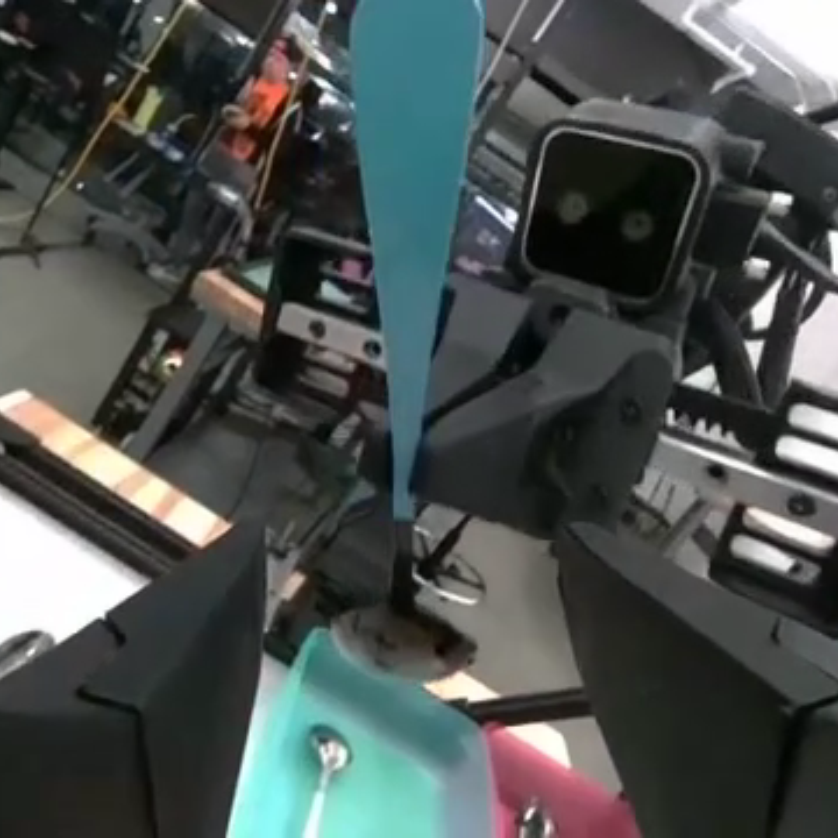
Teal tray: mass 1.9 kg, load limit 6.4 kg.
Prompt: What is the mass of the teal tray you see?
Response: 1.9 kg

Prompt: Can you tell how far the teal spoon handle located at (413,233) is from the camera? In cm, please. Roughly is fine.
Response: 12

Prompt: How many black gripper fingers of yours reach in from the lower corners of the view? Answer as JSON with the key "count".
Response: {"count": 2}

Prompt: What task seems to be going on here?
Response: Sorting utensils into trays

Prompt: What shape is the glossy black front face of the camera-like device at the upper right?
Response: A square with rounded corners

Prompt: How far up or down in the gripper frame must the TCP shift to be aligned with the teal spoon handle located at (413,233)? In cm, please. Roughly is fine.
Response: up: 4

